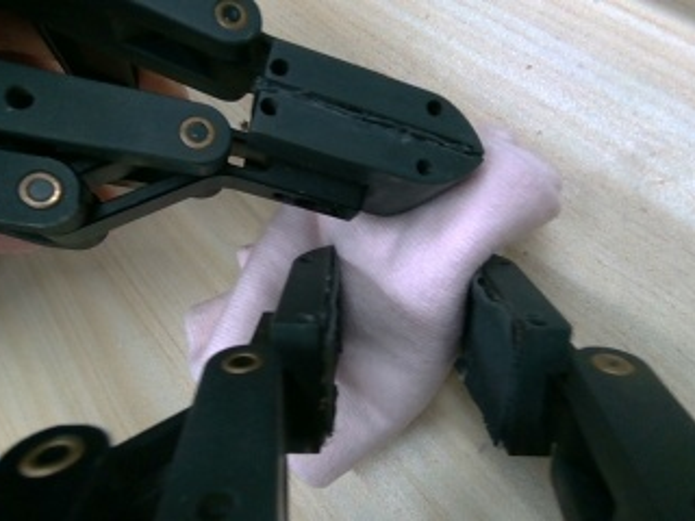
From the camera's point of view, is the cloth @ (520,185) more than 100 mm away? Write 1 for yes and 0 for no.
0
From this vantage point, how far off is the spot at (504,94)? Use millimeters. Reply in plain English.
The depth of the spot at (504,94) is 118 mm.
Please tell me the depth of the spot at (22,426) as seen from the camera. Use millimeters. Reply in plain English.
From the viewpoint of this photo, the spot at (22,426) is 161 mm away.
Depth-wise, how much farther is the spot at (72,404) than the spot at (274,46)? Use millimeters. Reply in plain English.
From the camera, the spot at (72,404) is more distant than the spot at (274,46) by 80 mm.
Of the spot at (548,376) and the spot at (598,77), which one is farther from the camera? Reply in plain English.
Depth comparison of the spot at (598,77) and the spot at (548,376): the farther is the spot at (598,77).
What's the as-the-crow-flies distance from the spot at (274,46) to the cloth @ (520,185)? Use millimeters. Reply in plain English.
In the real scene, the spot at (274,46) and the cloth @ (520,185) are separated by 45 mm, point to point.
